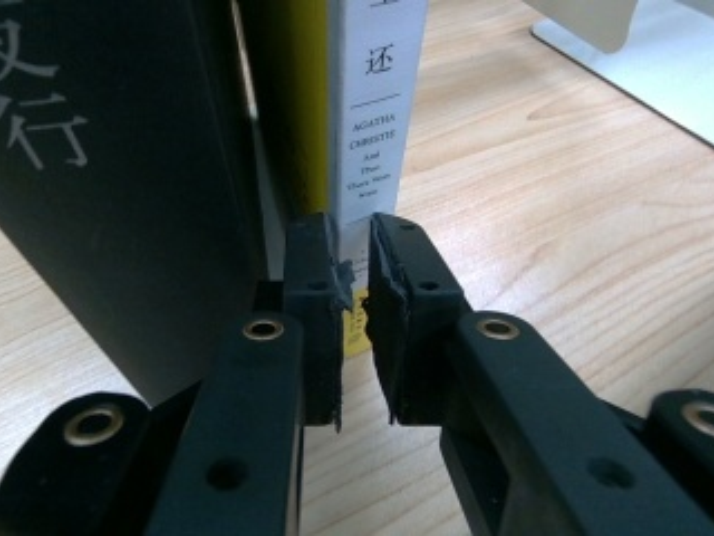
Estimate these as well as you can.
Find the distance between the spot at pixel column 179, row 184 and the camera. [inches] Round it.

3

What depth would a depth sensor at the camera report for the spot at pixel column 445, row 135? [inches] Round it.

9

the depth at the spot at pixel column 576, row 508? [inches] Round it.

2

